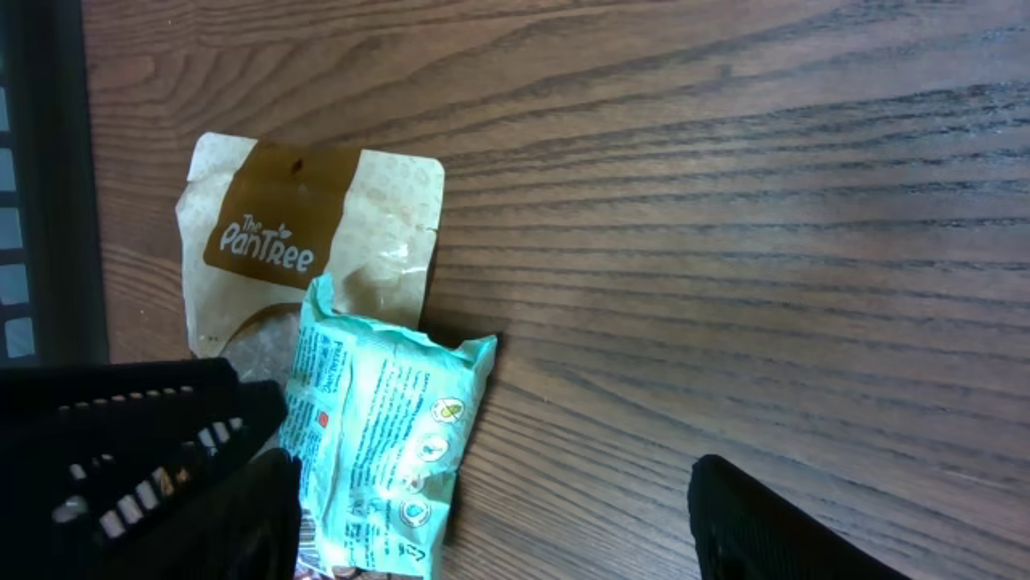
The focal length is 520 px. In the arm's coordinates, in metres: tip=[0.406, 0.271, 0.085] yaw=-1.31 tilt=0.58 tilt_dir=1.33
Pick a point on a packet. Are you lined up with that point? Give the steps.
Packet: pixel (383, 389)
Spot straight below the gripper: (650, 356)
Gap right in the picture ≈ -0.084 m
Gap up in the picture ≈ -0.017 m
Picture right, in the arm's axes = (cos(yaw), sin(yaw)) = (cos(-1.31), sin(-1.31)) = (0.258, -0.966)
Picture up, in the arm's axes = (-sin(yaw), cos(yaw)) = (0.966, 0.258)
Move = gap right × picture right + gap up × picture up = -0.084 × (0.258, -0.966) + (-0.017) × (0.966, 0.258) = (-0.038, 0.077) m
Target = tip + move = (0.406, 0.271) + (-0.038, 0.077) = (0.368, 0.348) m
Distance to move = √((-0.038)² + 0.077²) = 0.086 m
Lined up (within 0.02 m)? 0.086 ≥ 0.02, so no
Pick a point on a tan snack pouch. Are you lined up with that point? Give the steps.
Tan snack pouch: pixel (292, 211)
Spot straight below the gripper: (650, 356)
Gap right in the picture ≈ -0.156 m
Gap up in the picture ≈ 0.045 m
Picture right, in the arm's axes = (cos(yaw), sin(yaw)) = (cos(-1.31), sin(-1.31)) = (0.258, -0.966)
Picture up, in the arm's axes = (-sin(yaw), cos(yaw)) = (0.966, 0.258)
Move = gap right × picture right + gap up × picture up = -0.156 × (0.258, -0.966) + 0.045 × (0.966, 0.258) = (0.003, 0.162) m
Target = tip + move = (0.406, 0.271) + (0.003, 0.162) = (0.409, 0.433) m
Distance to move = √(0.003² + 0.162²) = 0.162 m
Lined up (within 0.02 m)? 0.162 ≥ 0.02, so no
